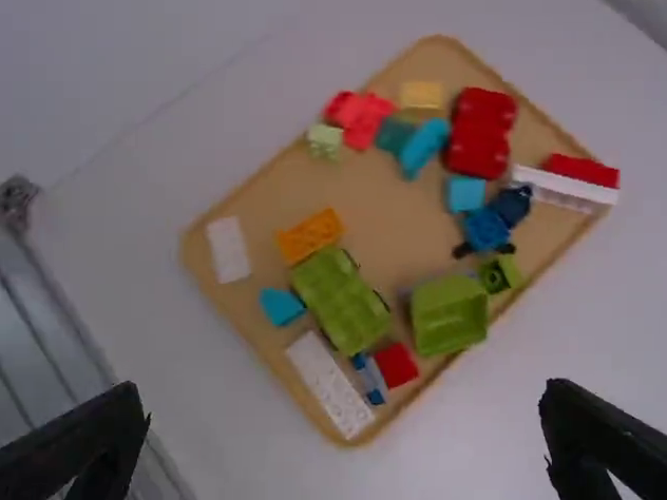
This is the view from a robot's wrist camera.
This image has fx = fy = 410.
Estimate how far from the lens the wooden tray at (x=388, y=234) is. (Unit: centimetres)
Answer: around 41.0 centimetres
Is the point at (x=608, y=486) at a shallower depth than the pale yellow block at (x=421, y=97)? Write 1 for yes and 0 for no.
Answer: 1
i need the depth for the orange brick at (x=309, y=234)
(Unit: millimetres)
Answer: around 391 millimetres
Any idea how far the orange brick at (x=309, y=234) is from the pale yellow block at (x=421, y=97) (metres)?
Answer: around 0.189 metres
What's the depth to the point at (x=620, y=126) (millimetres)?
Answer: around 432 millimetres
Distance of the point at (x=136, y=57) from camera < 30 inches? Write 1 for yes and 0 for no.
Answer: 1
